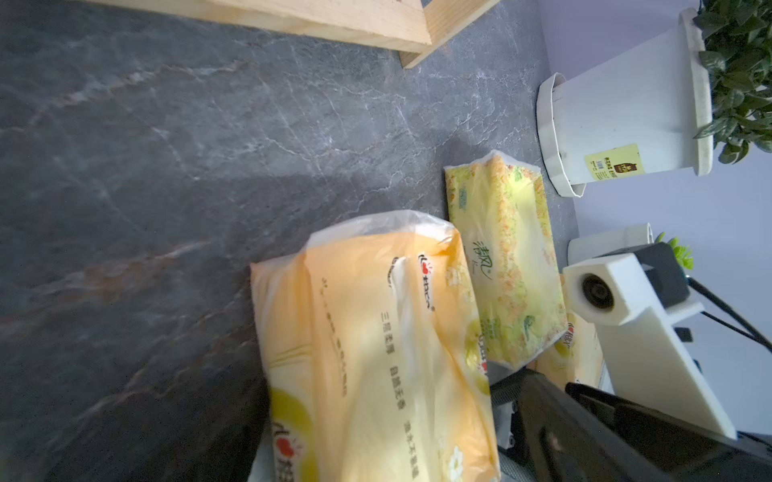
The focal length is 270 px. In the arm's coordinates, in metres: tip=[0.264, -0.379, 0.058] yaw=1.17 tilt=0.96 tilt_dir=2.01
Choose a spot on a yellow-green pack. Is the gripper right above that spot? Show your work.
Yellow-green pack: at (497, 199)
Going straight down, the gripper lands at: (389, 390)
Error right in the image ≈ 0.090 m
Error up in the image ≈ 0.085 m
Image right, in the arm's axes = (cos(yaw), sin(yaw)) = (cos(1.17), sin(1.17)) = (0.390, 0.921)
Image up, in the arm's axes = (-sin(yaw), cos(yaw)) = (-0.921, 0.390)
Move = error right * image right + error up * image up = 0.090 * (0.390, 0.921) + 0.085 * (-0.921, 0.390) = (-0.043, 0.116) m
Target = tip + move = (0.264, -0.379) + (-0.043, 0.116) = (0.221, -0.263) m
Distance to move = sqrt((-0.043)^2 + 0.116^2) = 0.124 m
Lined up (within 0.02 m)? 0.124 >= 0.02, so no
